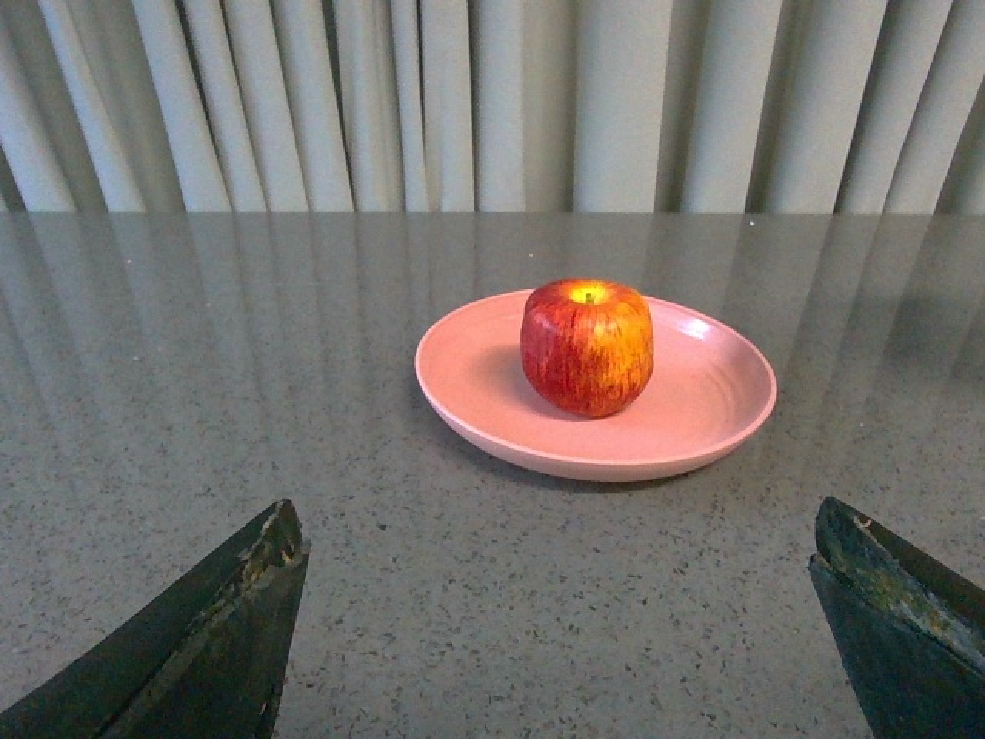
The true width of the apple seen at (587,347) is 68 millimeters.
The depth of the apple seen at (587,347) is 298 millimeters.
